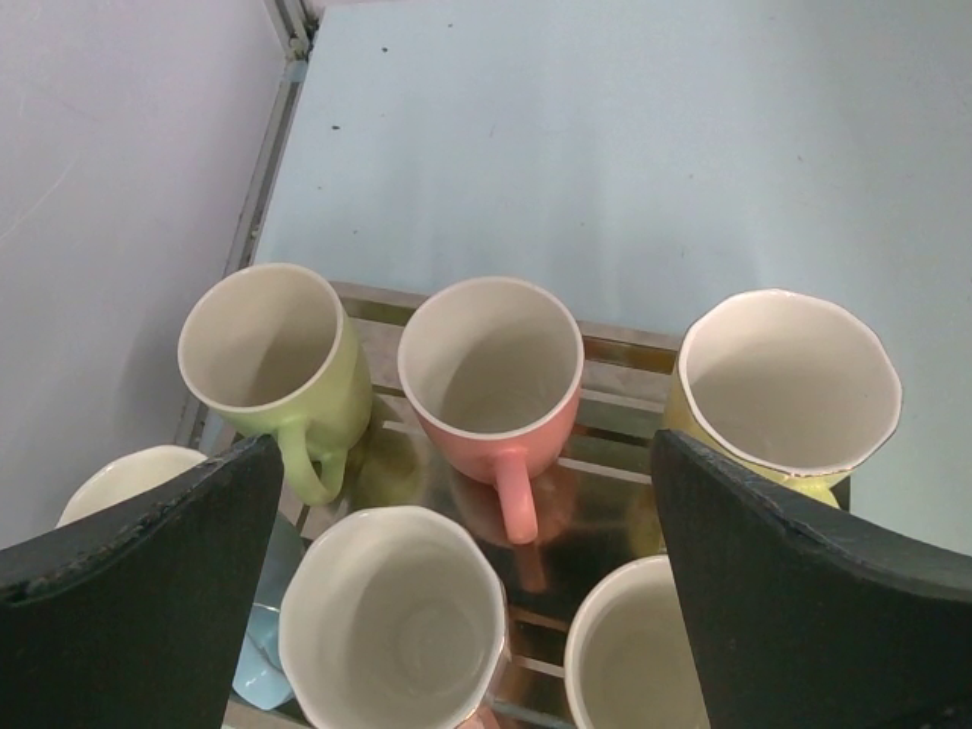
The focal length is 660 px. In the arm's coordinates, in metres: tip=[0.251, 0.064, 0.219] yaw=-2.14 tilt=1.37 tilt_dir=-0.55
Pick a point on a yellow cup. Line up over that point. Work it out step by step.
Yellow cup: at (784, 383)
Spot straight below the gripper: (524, 600)
Offset right in the picture ≈ 0.129 m
Offset up in the picture ≈ 0.081 m
Picture right, in the arm's axes = (cos(yaw), sin(yaw)) = (cos(-2.14), sin(-2.14)) = (-0.539, -0.842)
Picture up, in the arm's axes = (-sin(yaw), cos(yaw)) = (0.842, -0.539)
Move = offset right × picture right + offset up × picture up = 0.129 × (-0.539, -0.842) + 0.081 × (0.842, -0.539) = (-0.001, -0.152) m
Goal = tip + move = (0.251, 0.064) + (-0.001, -0.152) = (0.250, -0.088) m
Length of the move = √((-0.001)² + (-0.152)²) = 0.152 m
Already lined up (within 0.02 m)? 0.152 ≥ 0.02, so no
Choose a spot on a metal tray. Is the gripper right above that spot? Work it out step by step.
Metal tray: at (596, 508)
Spot straight below the gripper: (524, 600)
Offset right in the picture ≈ 0.041 m
Offset up in the picture ≈ 0.046 m
Picture right, in the arm's axes = (cos(yaw), sin(yaw)) = (cos(-2.14), sin(-2.14)) = (-0.539, -0.842)
Picture up, in the arm's axes = (-sin(yaw), cos(yaw)) = (0.842, -0.539)
Move = offset right × picture right + offset up × picture up = 0.041 × (-0.539, -0.842) + 0.046 × (0.842, -0.539) = (0.017, -0.059) m
Goal = tip + move = (0.251, 0.064) + (0.017, -0.059) = (0.268, 0.005) m
Length of the move = √(0.017² + (-0.059)²) = 0.061 m
Lined up (within 0.02 m)? 0.061 ≥ 0.02, so no
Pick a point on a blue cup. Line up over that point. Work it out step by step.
Blue cup: at (261, 684)
Spot straight below the gripper: (524, 600)
Offset right in the picture ≈ -0.093 m
Offset up in the picture ≈ -0.043 m
Picture right, in the arm's axes = (cos(yaw), sin(yaw)) = (cos(-2.14), sin(-2.14)) = (-0.539, -0.842)
Picture up, in the arm's axes = (-sin(yaw), cos(yaw)) = (0.842, -0.539)
Move = offset right × picture right + offset up × picture up = -0.093 × (-0.539, -0.842) + (-0.043) × (0.842, -0.539) = (0.014, 0.101) m
Goal = tip + move = (0.251, 0.064) + (0.014, 0.101) = (0.265, 0.165) m
Length of the move = √(0.014² + 0.101²) = 0.102 m
Already lined up (within 0.02 m)? 0.102 ≥ 0.02, so no
